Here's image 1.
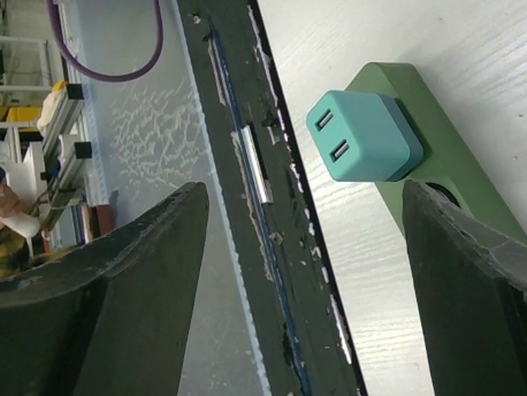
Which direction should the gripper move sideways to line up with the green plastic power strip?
right
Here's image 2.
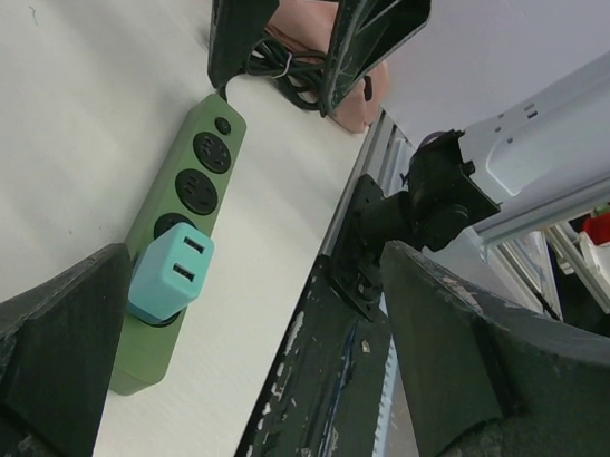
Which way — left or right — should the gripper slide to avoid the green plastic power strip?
right
